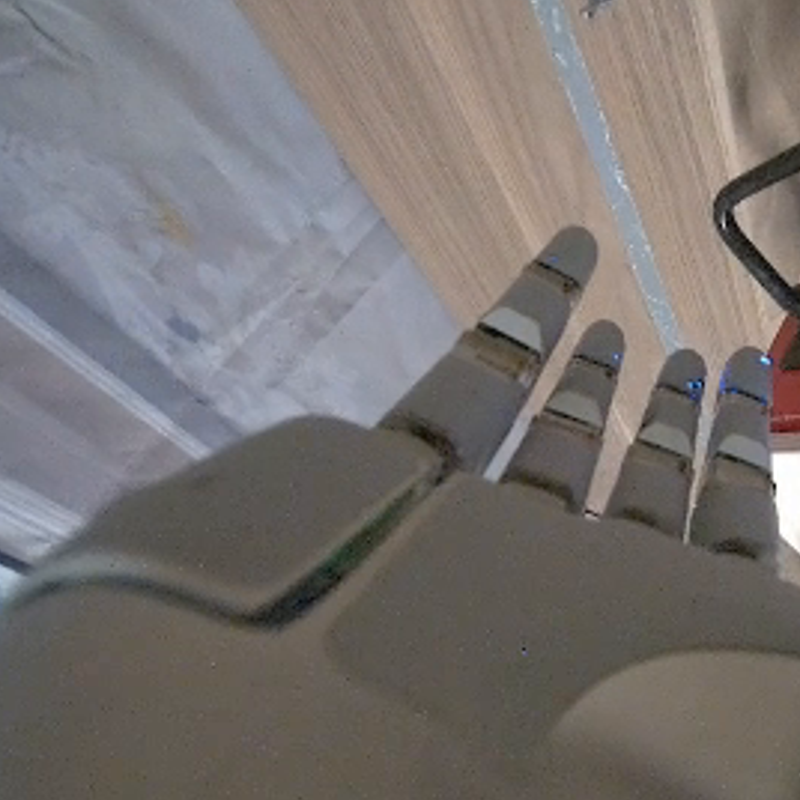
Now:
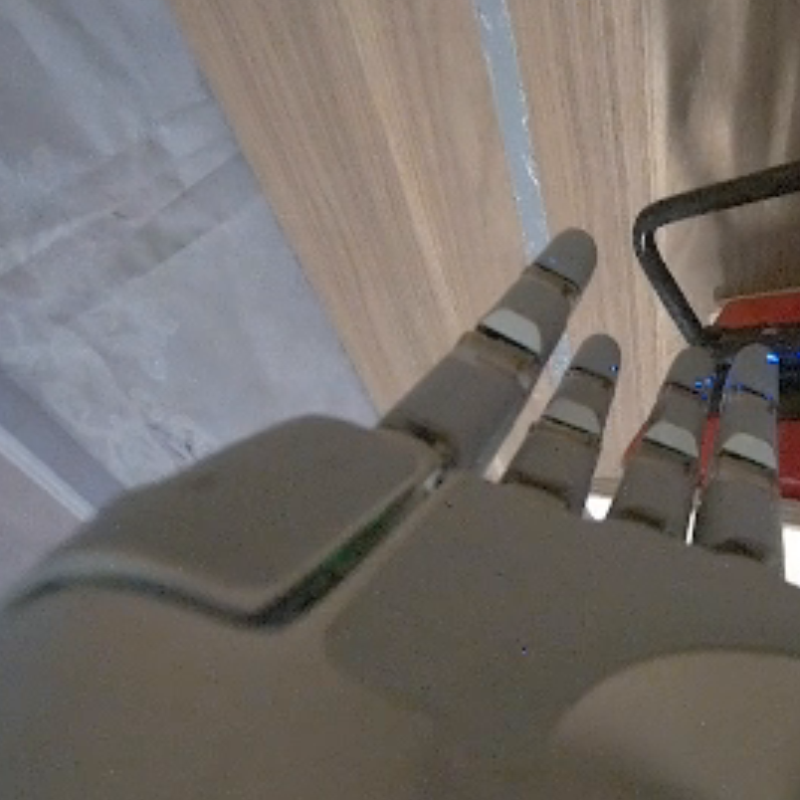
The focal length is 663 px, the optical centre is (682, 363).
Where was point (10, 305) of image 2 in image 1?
[237, 381]
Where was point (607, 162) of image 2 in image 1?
[684, 157]
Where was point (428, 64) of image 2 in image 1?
[519, 107]
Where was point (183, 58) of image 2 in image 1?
[327, 150]
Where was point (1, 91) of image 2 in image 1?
[206, 211]
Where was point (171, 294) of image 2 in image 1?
[349, 349]
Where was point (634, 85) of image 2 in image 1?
[695, 81]
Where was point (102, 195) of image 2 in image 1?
[287, 278]
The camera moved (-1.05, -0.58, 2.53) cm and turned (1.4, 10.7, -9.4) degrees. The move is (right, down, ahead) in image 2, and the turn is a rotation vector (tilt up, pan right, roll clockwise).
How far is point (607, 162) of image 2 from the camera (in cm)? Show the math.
Same point in image 1: (684, 157)
Lens distortion: small, but non-square pixels can throw off triangulation
Estimated depth ≈ 29.0 cm
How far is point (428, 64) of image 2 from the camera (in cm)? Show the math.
Same point in image 1: (519, 107)
Lens distortion: small, but non-square pixels can throw off triangulation
Estimated depth ≈ 30.9 cm
